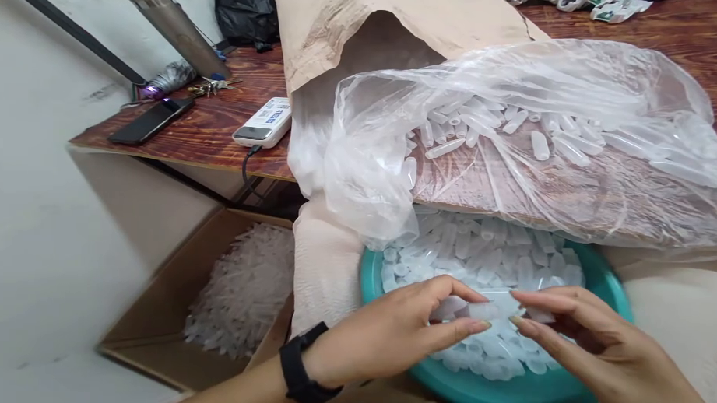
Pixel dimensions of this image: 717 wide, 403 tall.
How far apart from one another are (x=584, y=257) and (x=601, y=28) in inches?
28.00

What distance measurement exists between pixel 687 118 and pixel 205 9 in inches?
41.95

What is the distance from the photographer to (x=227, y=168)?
406mm

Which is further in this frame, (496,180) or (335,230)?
(335,230)

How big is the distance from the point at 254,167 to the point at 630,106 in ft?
1.798

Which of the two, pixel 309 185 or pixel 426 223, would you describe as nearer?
pixel 309 185

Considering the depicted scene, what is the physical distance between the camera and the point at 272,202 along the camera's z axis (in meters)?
1.141

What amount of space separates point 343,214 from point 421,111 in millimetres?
179

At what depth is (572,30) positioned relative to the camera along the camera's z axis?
465 millimetres

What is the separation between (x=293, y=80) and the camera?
0.951ft

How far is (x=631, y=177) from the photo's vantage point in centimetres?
27.2

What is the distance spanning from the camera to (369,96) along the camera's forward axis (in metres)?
0.284

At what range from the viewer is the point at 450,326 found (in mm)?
233

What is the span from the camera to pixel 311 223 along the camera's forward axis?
0.360 metres

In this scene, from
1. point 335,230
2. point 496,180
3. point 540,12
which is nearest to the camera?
point 496,180

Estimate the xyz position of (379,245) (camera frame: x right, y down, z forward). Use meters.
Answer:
(0.029, 0.074, 0.335)

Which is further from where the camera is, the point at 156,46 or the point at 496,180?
the point at 156,46

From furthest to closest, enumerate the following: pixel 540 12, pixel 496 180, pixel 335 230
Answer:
pixel 540 12
pixel 335 230
pixel 496 180

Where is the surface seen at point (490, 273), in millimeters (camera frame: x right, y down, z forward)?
(186, 132, 355)

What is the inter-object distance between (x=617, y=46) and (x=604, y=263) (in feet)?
1.157

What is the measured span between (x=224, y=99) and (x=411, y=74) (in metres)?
0.464

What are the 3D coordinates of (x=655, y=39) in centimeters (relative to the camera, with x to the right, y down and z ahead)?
(62.9, -44.8, 39.3)

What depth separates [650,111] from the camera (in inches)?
11.48
